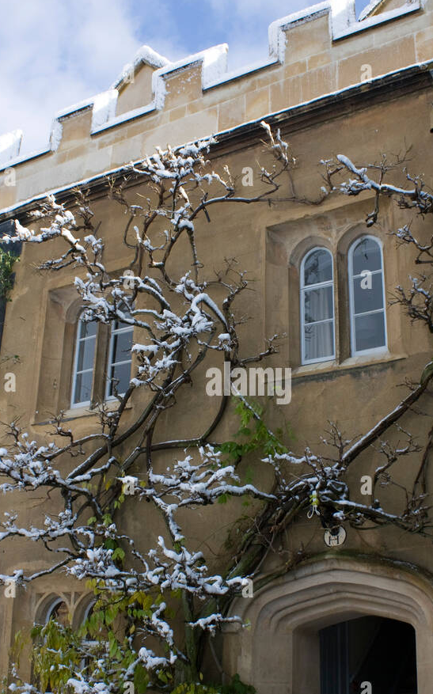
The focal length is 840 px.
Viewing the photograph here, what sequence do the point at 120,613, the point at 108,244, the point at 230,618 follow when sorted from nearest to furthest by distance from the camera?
the point at 230,618 → the point at 120,613 → the point at 108,244

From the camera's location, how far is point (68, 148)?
9410 millimetres

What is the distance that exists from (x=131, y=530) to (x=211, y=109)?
13.5 feet

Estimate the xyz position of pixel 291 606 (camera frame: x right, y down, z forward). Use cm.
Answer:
(58, 200, 631)

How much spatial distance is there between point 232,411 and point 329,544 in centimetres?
148

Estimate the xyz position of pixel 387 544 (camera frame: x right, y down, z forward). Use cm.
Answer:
(125, 144, 599)

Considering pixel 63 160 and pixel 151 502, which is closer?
pixel 151 502

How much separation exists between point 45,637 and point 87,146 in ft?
16.7

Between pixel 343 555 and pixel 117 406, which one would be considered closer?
pixel 343 555

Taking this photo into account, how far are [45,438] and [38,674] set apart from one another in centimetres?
239

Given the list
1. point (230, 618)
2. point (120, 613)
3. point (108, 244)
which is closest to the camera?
point (230, 618)

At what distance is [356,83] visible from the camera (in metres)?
7.54

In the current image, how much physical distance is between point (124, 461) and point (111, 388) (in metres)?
1.03

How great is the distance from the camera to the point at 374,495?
603 cm

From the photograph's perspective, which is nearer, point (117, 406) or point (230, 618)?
point (230, 618)

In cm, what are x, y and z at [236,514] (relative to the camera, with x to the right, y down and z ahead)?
(16, 137, 676)

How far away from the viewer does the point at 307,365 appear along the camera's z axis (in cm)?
711

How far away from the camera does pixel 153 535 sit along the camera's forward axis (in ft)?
23.6

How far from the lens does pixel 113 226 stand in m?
8.65

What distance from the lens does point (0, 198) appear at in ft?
32.4

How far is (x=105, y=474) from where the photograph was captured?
7.58 m

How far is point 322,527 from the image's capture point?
6303mm

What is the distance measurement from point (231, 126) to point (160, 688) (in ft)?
16.8
